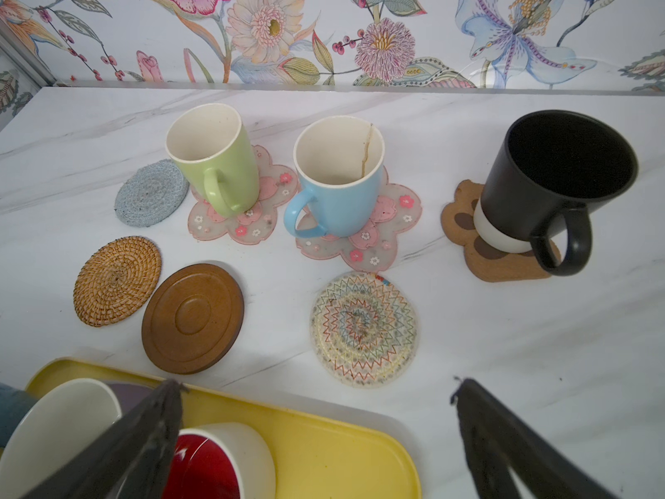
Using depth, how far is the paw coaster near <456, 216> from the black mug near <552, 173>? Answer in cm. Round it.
9 cm
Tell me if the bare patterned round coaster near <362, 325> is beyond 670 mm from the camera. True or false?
false
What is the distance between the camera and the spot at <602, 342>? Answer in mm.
269 mm
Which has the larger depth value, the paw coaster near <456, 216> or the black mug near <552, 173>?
the paw coaster
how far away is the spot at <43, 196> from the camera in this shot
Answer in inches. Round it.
16 in
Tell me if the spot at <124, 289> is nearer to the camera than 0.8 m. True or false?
true
